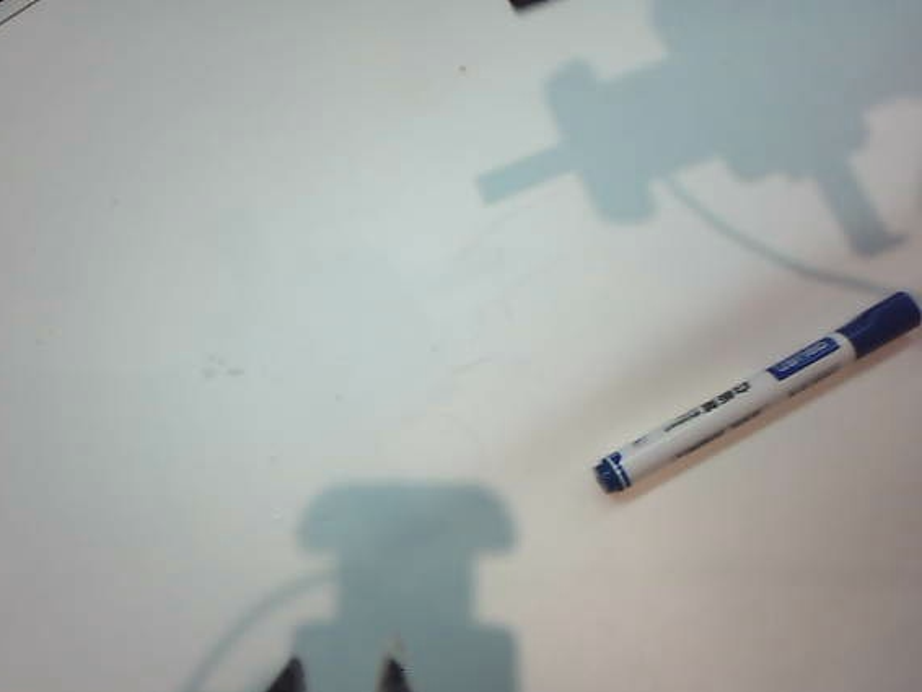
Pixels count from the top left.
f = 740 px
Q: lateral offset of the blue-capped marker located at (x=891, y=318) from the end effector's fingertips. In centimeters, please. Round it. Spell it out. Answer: right: twenty centimetres
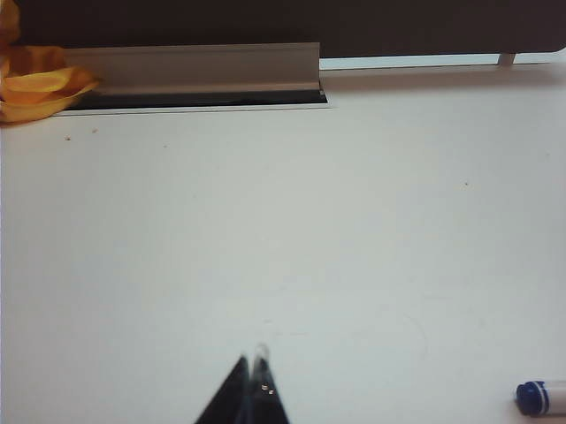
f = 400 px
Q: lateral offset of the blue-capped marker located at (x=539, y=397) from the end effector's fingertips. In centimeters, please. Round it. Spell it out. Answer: right: thirteen centimetres
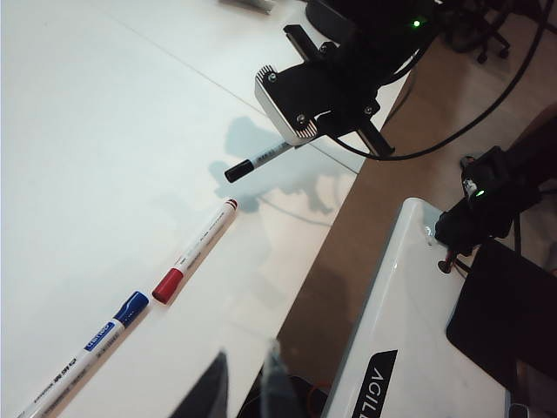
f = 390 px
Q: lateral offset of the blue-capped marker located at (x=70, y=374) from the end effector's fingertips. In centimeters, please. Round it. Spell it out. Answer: left: sixteen centimetres
